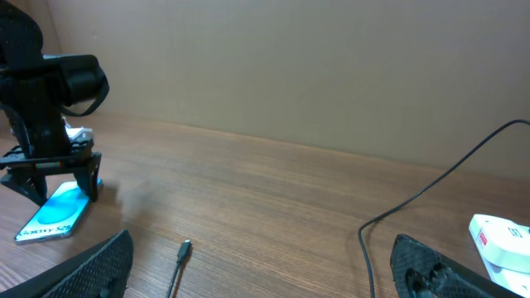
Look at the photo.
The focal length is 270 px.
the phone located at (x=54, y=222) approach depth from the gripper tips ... 224 millimeters.
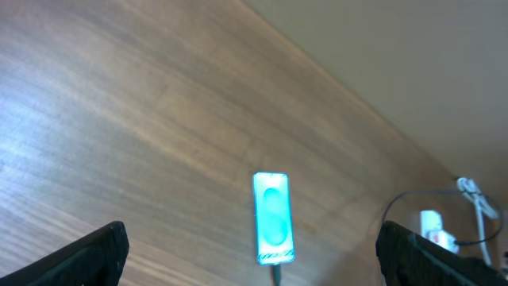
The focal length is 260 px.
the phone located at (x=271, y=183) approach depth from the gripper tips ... 293 millimeters.
